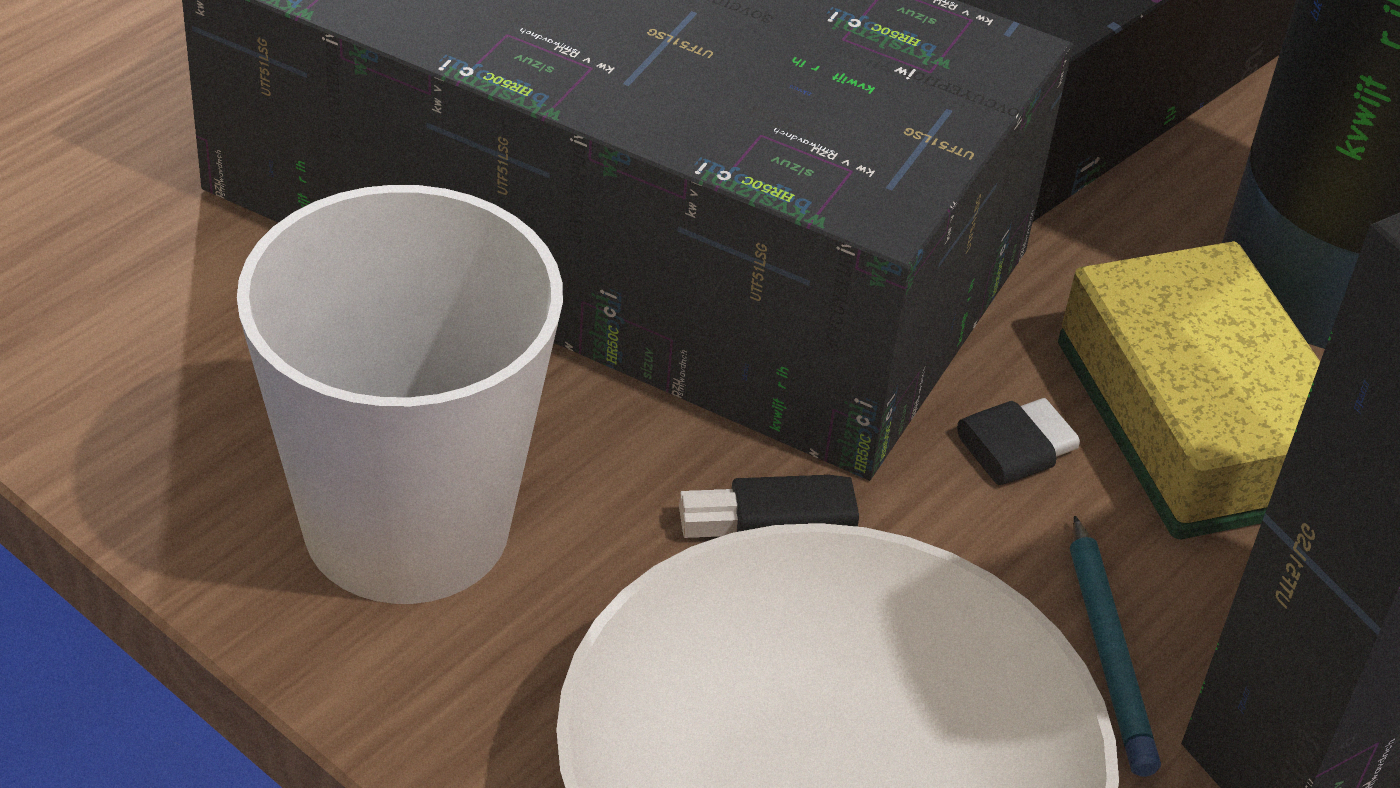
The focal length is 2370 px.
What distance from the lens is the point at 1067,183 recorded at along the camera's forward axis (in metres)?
0.770

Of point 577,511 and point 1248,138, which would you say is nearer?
point 577,511

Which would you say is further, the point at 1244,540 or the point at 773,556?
the point at 1244,540

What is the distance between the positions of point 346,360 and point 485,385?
8.6 centimetres

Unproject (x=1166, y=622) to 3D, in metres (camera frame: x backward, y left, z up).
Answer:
(-0.653, -0.129, -0.063)

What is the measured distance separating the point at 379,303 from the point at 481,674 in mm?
104

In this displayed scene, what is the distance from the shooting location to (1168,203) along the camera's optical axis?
0.780 m

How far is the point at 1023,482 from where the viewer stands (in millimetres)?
687

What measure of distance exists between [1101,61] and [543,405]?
0.206 meters

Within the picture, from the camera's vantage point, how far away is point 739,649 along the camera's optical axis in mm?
623

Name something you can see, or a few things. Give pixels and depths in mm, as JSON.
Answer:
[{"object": "plug", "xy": [768, 504], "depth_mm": 657}, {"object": "sponge", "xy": [1191, 379], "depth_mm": 676}]

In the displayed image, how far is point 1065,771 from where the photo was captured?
1.937ft

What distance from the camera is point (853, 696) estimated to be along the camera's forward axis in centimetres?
62.3

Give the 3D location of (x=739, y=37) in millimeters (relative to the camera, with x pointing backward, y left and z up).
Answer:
(-687, -11, 103)

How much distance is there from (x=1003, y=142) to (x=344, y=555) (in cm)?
21.6

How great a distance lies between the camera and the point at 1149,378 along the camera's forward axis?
675mm

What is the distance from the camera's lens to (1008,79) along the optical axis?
0.682 m

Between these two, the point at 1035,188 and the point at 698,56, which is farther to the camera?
the point at 1035,188
